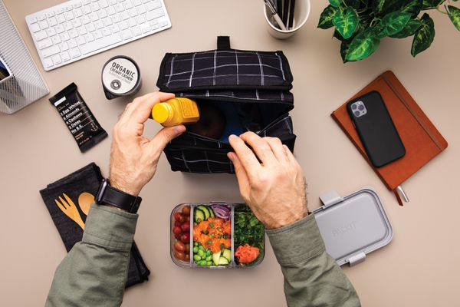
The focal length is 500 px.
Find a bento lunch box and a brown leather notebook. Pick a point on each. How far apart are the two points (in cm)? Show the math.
Bento lunch box: pixel (216, 236), depth ≈ 101.0 cm
Brown leather notebook: pixel (405, 126), depth ≈ 104.4 cm
Gap across the image ≈ 45.4 cm
Depth gap = 104.4 - 101.0 = 3.4 cm
Straight-line distance = √(gap across the image² + depth gap²) = √(45.4² + 3.4²) = 45.5 cm
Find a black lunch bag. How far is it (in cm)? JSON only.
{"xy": [228, 90], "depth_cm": 90.6}
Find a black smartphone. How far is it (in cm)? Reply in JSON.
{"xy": [376, 129], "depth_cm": 103.8}
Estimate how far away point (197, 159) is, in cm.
94.8
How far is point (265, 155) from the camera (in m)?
0.84
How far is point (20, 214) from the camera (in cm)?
108.0
